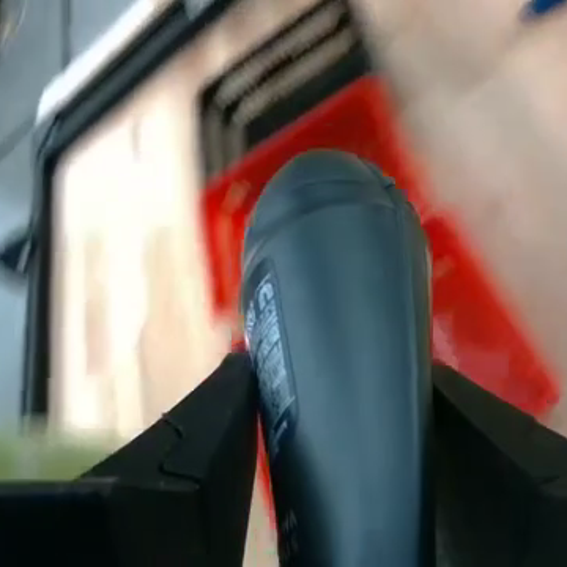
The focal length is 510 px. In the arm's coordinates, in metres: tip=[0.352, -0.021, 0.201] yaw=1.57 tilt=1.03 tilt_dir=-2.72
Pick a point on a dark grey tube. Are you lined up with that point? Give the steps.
Dark grey tube: at (337, 268)
Where the gripper would land if lowered vertically: (333, 377)
Offset right in the picture: about 0.020 m
Offset up in the picture: about 0.002 m
Picture right, in the arm's axes = (cos(yaw), sin(yaw)) = (cos(1.57), sin(1.57)) = (0.001, 1.000)
Picture up, in the arm's axes = (-sin(yaw), cos(yaw)) = (-1.000, 0.001)
Move = offset right * picture right + offset up * picture up = 0.020 * (0.001, 1.000) + 0.002 * (-1.000, 0.001) = (-0.002, 0.020) m
Target = tip + move = (0.352, -0.021) + (-0.002, 0.020) = (0.350, -0.001) m
Length of the move = sqrt((-0.002)^2 + 0.020^2) = 0.02010 m
Lined up (within 0.02 m)? 0.02010 >= 0.02, so no
